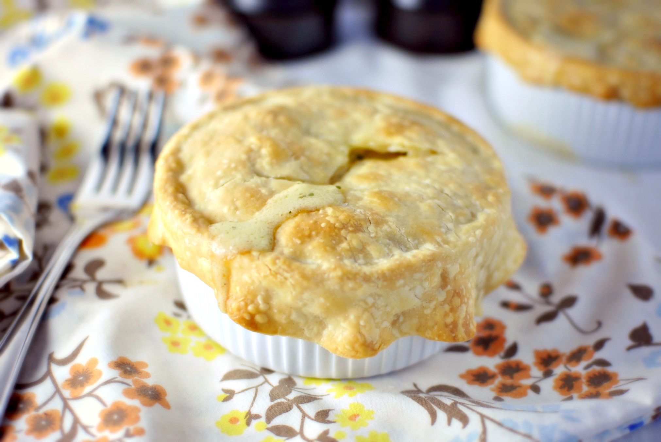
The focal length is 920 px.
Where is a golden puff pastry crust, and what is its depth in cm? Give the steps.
Position in the image: (339, 217)
Opposite edges: (157, 185), (524, 248)
Span in the image = sqrt((524 - 157)^2 + (248 - 185)^2) = 372 px
True span ≈ 12.1 cm
Depth = focal length * true span / span in the image = 920 * 12.1 / 372 = 29.9 cm
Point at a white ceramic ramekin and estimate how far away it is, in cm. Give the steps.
Position in the image: (291, 346)
Opposite edges: (190, 314), (436, 352)
Span in the image = sqrt((436 - 190)^2 + (352 - 314)^2) = 249 px
True span ≈ 8.2 cm
Depth = focal length * true span / span in the image = 920 * 8.2 / 249 = 30.3 cm
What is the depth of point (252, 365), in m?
0.310
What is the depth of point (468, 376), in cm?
31.3
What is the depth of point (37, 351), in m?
0.301
